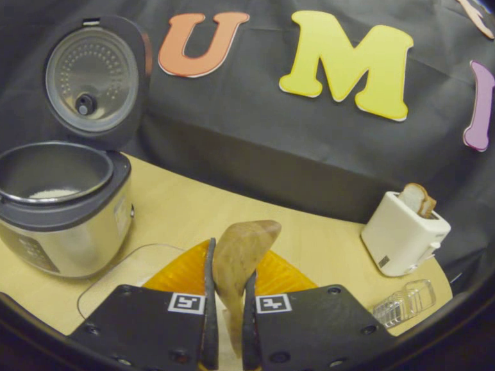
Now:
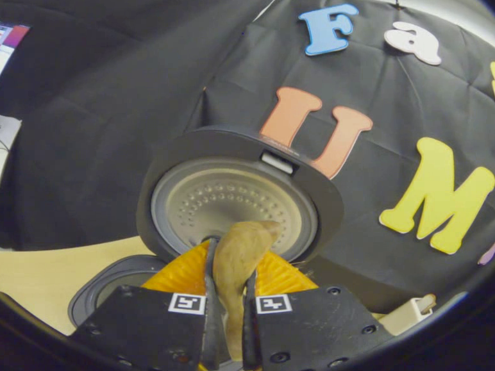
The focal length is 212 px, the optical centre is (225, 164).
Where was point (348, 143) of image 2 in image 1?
[229, 35]
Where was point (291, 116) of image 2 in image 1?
[181, 32]
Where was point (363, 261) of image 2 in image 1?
[281, 131]
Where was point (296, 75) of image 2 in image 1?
[184, 6]
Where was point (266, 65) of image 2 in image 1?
[158, 6]
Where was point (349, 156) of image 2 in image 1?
[232, 43]
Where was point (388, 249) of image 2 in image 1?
[304, 117]
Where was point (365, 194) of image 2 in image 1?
[258, 70]
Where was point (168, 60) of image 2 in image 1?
hidden
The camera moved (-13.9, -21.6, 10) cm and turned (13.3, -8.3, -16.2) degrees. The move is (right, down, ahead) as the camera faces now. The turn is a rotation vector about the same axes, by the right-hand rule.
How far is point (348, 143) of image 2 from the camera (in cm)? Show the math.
Same point in image 1: (229, 35)
Lens distortion: too large to triangulate
Depth by eye ≈ 53.0 cm
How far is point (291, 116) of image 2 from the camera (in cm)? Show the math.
Same point in image 1: (181, 32)
Lens distortion: too large to triangulate
Depth by eye ≈ 64.4 cm
